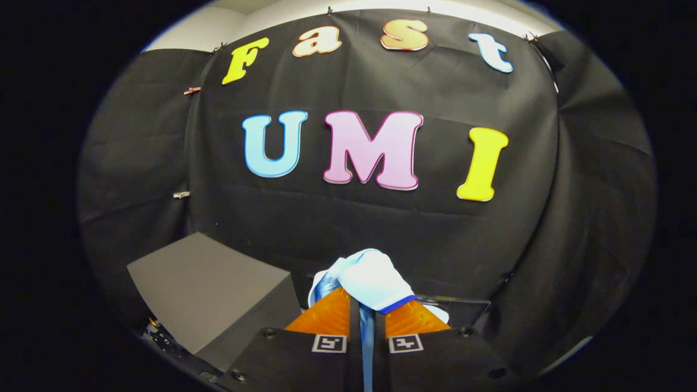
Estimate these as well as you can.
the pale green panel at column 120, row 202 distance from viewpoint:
not in the image
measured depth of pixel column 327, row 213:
782 mm
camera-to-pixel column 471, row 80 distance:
502 mm
